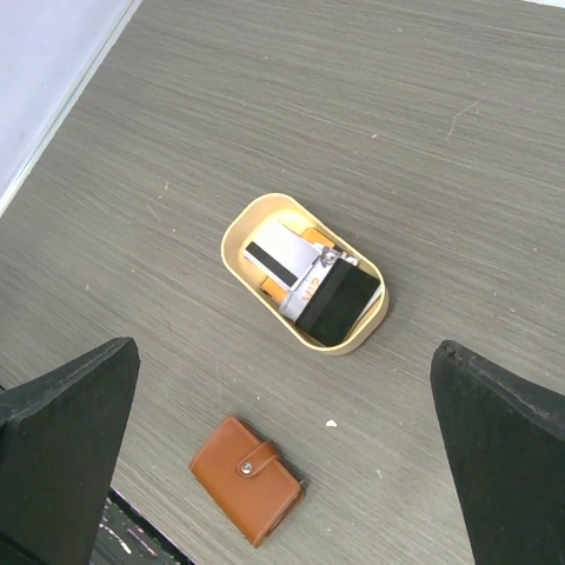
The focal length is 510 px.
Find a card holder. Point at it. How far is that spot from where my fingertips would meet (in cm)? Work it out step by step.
Where the fingertips would meet: pixel (280, 350), depth ≈ 14.9 cm
Card holder: pixel (246, 479), depth ≈ 48.8 cm
Ahead = object depth - fingertip depth = 48.8 - 14.9 = 33.9 cm
Right of the fingertips ≈ -3.9 cm
Down from the fingertips ≈ 16.5 cm
Total distance = √(ahead² + right² + down²) = √(33.9² + (-3.9)² + 16.5²) = 37.9 cm
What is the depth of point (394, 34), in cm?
61.3
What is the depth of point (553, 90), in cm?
52.6
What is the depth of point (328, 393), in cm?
51.2
